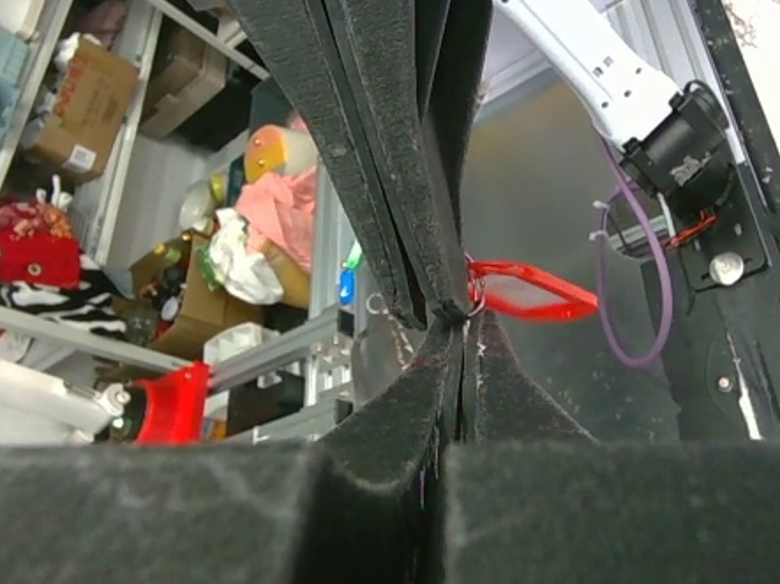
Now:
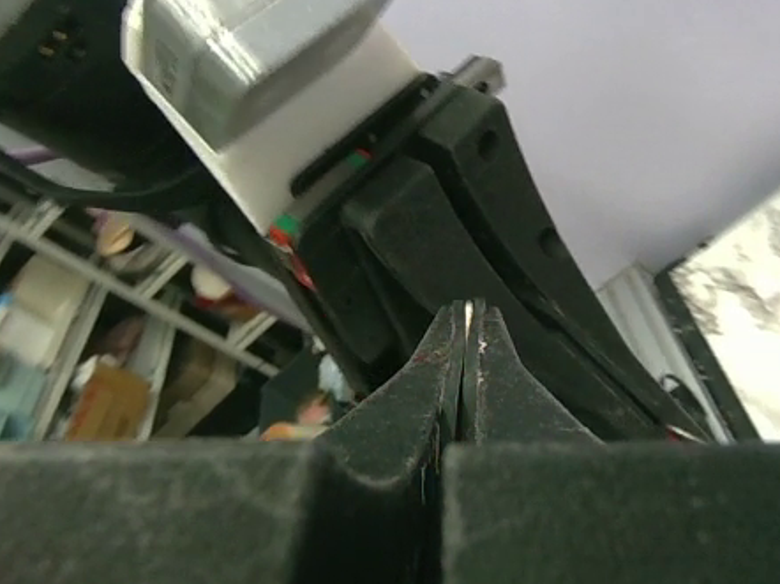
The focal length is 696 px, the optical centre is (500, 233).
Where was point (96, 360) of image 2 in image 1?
[78, 38]
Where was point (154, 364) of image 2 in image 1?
[141, 50]
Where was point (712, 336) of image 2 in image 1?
[747, 48]
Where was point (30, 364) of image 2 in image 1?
[9, 31]
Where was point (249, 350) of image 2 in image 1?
[239, 49]
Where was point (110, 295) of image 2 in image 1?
out of view
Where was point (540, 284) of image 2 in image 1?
moved
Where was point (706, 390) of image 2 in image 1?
[730, 103]
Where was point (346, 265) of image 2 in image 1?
moved
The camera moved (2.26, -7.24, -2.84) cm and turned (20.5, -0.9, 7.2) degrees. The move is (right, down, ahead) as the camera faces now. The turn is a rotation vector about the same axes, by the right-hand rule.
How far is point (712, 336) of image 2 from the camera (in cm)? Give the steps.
Same point in image 1: (747, 48)
Lens distortion: small
With the camera's turn undone = (747, 48) rotated by (-20.5, 0.9, -7.2) degrees = (741, 271)
Parallax in y = 271 - 336 = -65 px
Pixels from centre = 271 - 233 = 38 px
Depth = (focal length * move down - pixels from centre * move ahead) / parallax = (696 * (-7.24) - 38 * (-2.84)) / (-65) = (-5039.04 - (-107.92)) / (-65) = -4931.12 / (-65) = 75.9 cm
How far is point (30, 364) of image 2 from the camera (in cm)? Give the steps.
Same point in image 1: (9, 31)
Lens distortion: too large to triangulate
Estimated depth ≈ 204.2 cm
